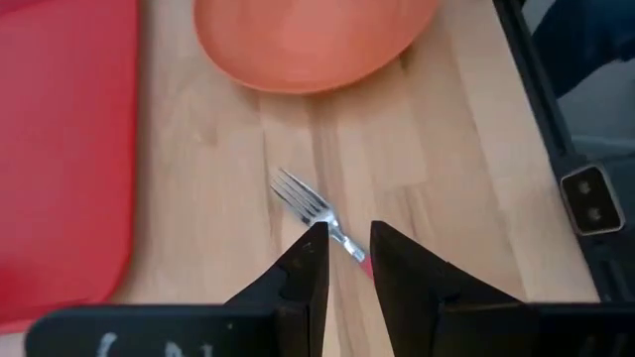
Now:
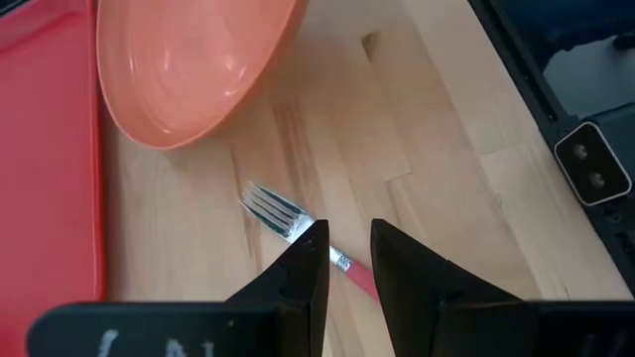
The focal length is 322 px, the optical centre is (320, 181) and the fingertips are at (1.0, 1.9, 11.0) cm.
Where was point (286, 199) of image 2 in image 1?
[311, 189]
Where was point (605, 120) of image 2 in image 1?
[610, 165]
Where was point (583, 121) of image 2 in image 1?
[590, 163]
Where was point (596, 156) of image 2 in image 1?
[597, 194]
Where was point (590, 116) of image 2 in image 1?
[597, 158]
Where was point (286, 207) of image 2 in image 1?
[311, 197]
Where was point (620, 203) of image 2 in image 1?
[611, 237]
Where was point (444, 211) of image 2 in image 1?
[454, 220]
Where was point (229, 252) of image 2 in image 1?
[251, 229]
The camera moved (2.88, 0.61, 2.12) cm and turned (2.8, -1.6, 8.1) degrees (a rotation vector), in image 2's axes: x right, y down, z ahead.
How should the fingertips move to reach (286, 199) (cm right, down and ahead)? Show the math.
In image 1: (311, 189)
Lens distortion: small
With the camera's turn undone = (311, 189) rotated by (-2.8, 1.6, -8.1) degrees = (322, 205)
Parallax in x = 322 - 286 = 36 px
Pixels from centre = 322 - 320 = 2 px
Depth = (focal length * move right - pixels from centre * move ahead) / parallax = (322 * 2.88 - 2 * 2.12) / 36 = (927.36 - 4.24) / 36 = 923.12 / 36 = 25.6 cm
Right of the camera = (x - centre x) * depth / focal length = (286 - 320) * 25.6 / 322 = -2.7 cm
Down from the camera = (y - centre y) * depth / focal length = (199 - 181) * 25.6 / 322 = 1.4 cm
Offset = (right, down, depth) - fingertips = (-2.7, 1.4, 25.6) - (1.0, 1.9, 11.0) = (-3.7, -0.5, 14.6) cm
Between the fingers? no
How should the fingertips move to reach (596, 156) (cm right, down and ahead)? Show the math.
In image 1: (597, 194)
Lens distortion: small
With the camera's turn undone = (597, 194) rotated by (-2.8, 1.6, -8.1) degrees = (613, 169)
Parallax in x = 613 - 596 = 17 px
Pixels from centre = 613 - 320 = 293 px
Depth = (focal length * move right - pixels from centre * move ahead) / parallax = (322 * 2.88 - 293 * 2.12) / 17 = (927.36 - 621.16) / 17 = 306.2 / 17 = 18.0 cm
Right of the camera: about 15.7 cm
Down from the camera: about -1.4 cm
Offset = (right, down, depth) - fingertips = (15.7, -1.4, 18.0) - (1.0, 1.9, 11.0) = (14.7, -3.3, 7.0) cm
Between the fingers? no
